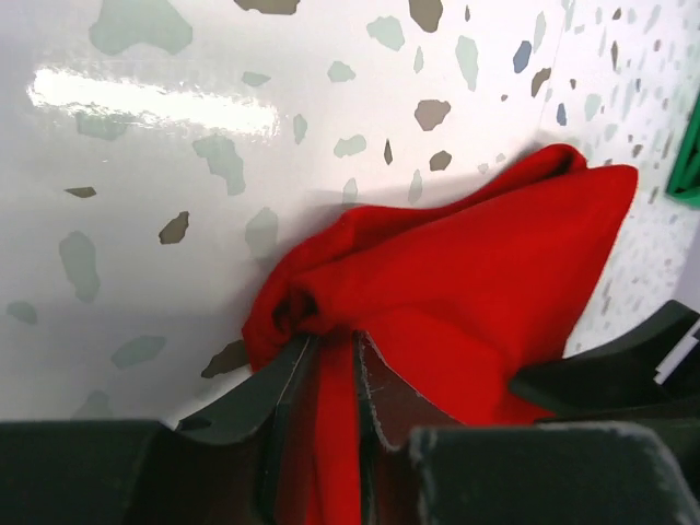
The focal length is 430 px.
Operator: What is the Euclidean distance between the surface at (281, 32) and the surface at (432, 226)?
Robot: roughly 8.6cm
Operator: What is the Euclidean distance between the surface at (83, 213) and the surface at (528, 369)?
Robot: roughly 25.5cm
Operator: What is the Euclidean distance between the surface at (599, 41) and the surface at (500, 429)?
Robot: roughly 27.7cm
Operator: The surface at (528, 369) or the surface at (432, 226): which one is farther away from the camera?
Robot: the surface at (528, 369)
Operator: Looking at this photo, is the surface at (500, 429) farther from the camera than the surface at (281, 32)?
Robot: no
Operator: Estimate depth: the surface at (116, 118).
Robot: roughly 9.8cm
